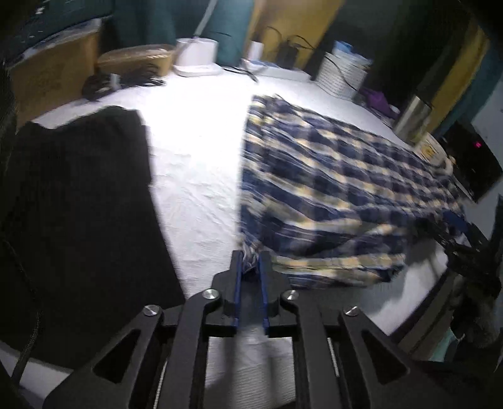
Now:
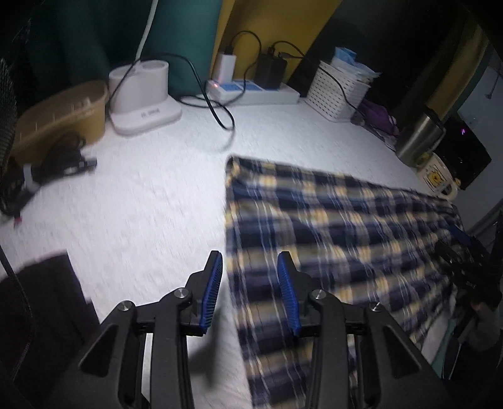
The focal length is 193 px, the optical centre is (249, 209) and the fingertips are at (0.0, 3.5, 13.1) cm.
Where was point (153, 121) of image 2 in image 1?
[203, 71]
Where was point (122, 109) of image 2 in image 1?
[183, 63]
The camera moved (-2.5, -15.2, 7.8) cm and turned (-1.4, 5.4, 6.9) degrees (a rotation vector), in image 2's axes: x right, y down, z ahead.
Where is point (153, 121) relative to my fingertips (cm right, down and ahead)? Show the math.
Same point in image 1: (203, 71)
Lens distortion: too large to triangulate
Estimated depth ≈ 21.0 cm
Right of the camera ≈ -12.6 cm
Down from the camera ≈ -11.5 cm
Offset = (right, down, depth) - fingertips = (-12.6, -11.5, 21.0) - (0.0, 3.5, 13.1) = (-12.6, -15.0, 7.9) cm
Between the fingers? no
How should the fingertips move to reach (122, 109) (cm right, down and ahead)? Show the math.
Same point in image 1: (183, 63)
Lens distortion: too large to triangulate
Estimated depth ≈ 19.7 cm
Right of the camera ≈ -17.6 cm
Down from the camera ≈ -13.9 cm
Offset = (right, down, depth) - fingertips = (-17.6, -13.9, 19.7) - (0.0, 3.5, 13.1) = (-17.6, -17.4, 6.6) cm
Between the fingers? no
